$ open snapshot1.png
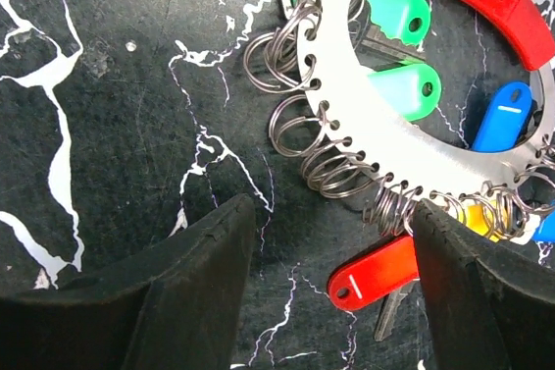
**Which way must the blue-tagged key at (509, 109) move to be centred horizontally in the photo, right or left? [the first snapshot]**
left

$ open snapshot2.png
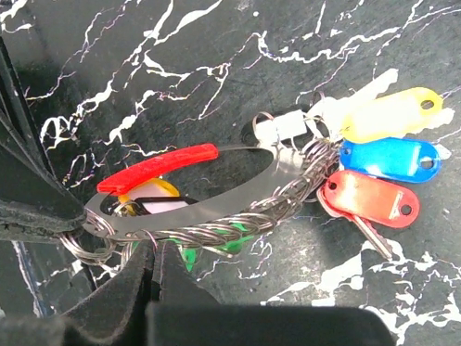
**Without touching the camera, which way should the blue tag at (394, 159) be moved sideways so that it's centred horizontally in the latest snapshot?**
left

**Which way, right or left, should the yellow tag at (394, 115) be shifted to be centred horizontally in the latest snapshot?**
left

